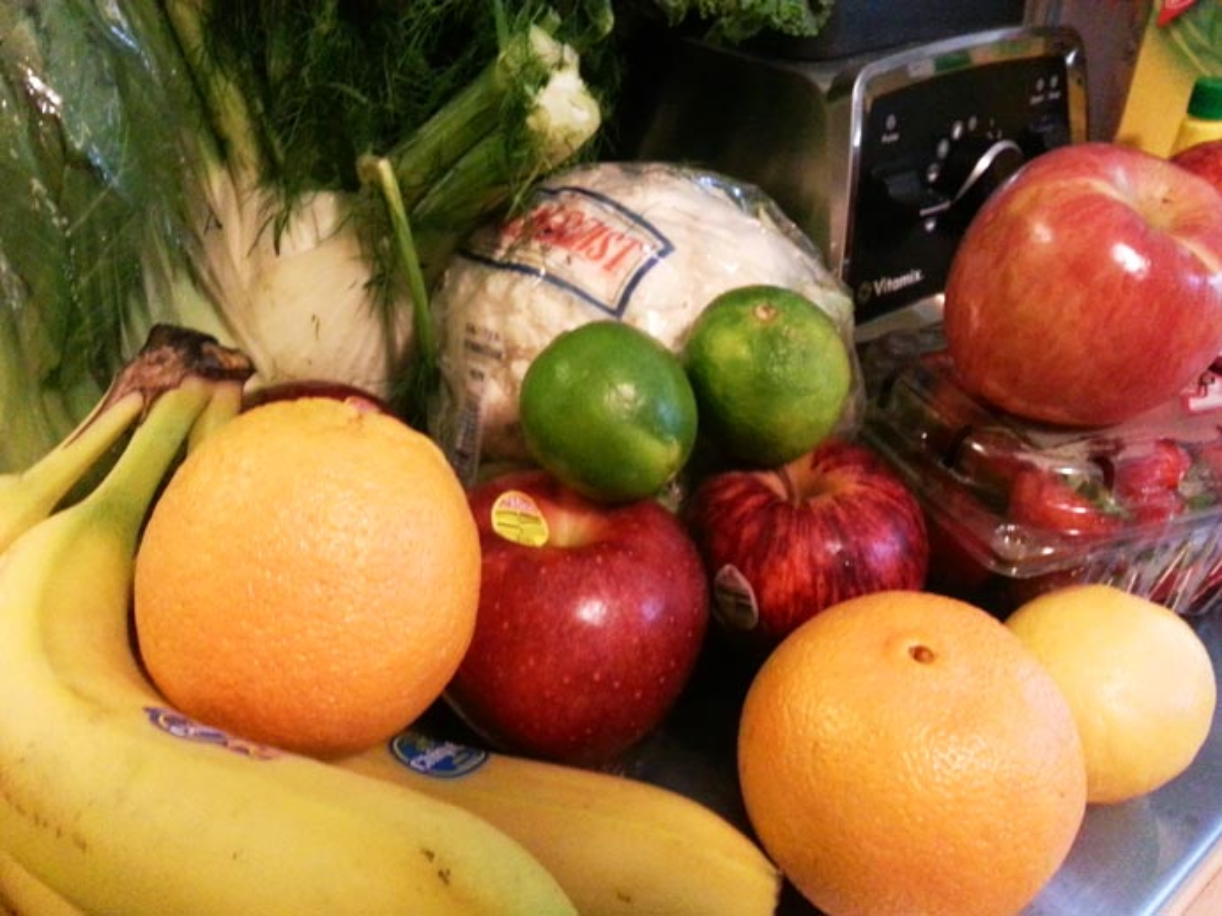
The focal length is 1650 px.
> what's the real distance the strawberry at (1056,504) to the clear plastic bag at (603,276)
6.7 inches
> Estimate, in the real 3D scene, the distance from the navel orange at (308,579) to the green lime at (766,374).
6.9 inches
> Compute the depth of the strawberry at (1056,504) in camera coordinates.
21.5 inches
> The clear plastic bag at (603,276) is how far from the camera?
22.6 inches
